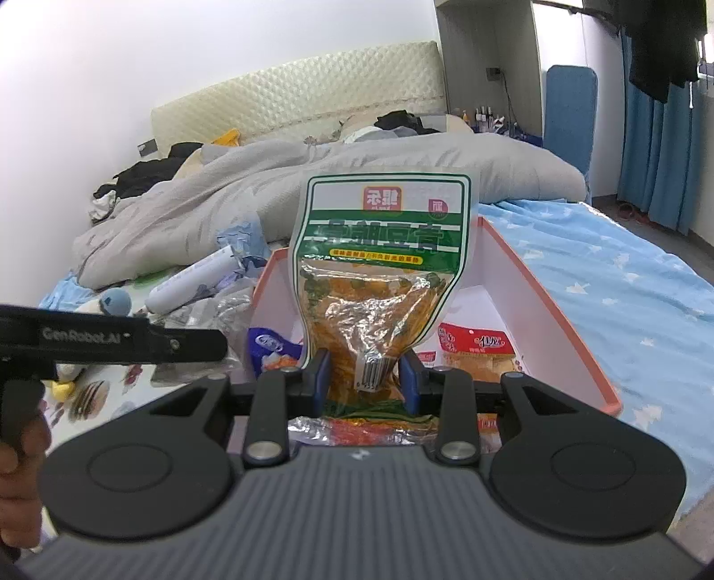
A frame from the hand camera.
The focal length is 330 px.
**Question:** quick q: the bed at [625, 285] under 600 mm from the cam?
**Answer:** Yes.

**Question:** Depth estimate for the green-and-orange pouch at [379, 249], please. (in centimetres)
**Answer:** That's 16.5 cm.

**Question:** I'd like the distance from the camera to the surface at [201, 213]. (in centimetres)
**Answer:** 75.2 cm from the camera.

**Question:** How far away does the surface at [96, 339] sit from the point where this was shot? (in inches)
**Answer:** Its depth is about 4.1 in.

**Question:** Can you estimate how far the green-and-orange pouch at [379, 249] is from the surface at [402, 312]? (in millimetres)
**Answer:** I get 35 mm.

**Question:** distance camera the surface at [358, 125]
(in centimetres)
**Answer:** It's about 163.2 cm away.

